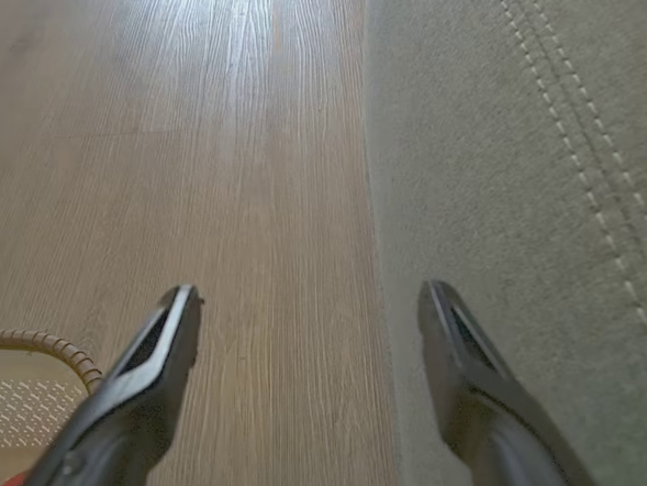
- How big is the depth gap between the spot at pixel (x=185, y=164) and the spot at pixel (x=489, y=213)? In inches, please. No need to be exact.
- about 17 inches
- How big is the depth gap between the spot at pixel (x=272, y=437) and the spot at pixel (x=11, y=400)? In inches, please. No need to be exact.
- about 4 inches
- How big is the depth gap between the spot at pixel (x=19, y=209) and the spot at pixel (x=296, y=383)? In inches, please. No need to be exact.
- about 5 inches
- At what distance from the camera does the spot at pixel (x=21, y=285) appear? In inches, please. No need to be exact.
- about 20 inches
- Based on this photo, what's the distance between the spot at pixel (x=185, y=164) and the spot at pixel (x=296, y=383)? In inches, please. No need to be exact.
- about 11 inches
